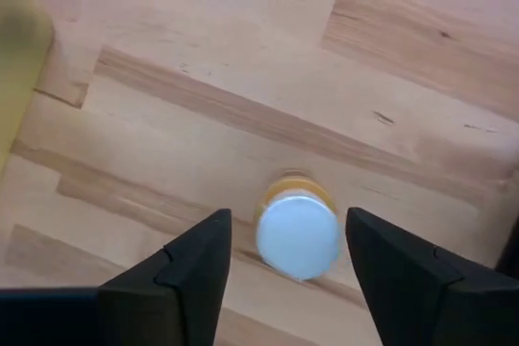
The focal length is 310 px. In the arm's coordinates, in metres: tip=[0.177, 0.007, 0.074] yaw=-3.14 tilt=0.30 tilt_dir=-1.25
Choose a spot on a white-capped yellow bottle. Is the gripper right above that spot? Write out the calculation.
White-capped yellow bottle: pixel (296, 234)
Going straight down, the gripper lands at: (296, 223)
Error right in the image ≈ 0.000 m
Error up in the image ≈ 0.000 m
Image right, in the arm's axes = (cos(yaw), sin(yaw)) = (cos(-3.14), sin(-3.14)) = (-1.000, -0.002)
Image up, in the arm's axes = (-sin(yaw), cos(yaw)) = (0.002, -1.000)
Move = error right × image right + error up × image up = 0.000 × (-1.000, -0.002) + 0.000 × (0.002, -1.000) = (0.000, 0.000) m
Target = tip + move = (0.177, 0.007) + (0.000, 0.000) = (0.177, 0.007) m
Distance to move = √(0.000² + 0.000²) = 0.000 m
Lined up (within 0.02 m)? 0.000 < 0.02, so yes
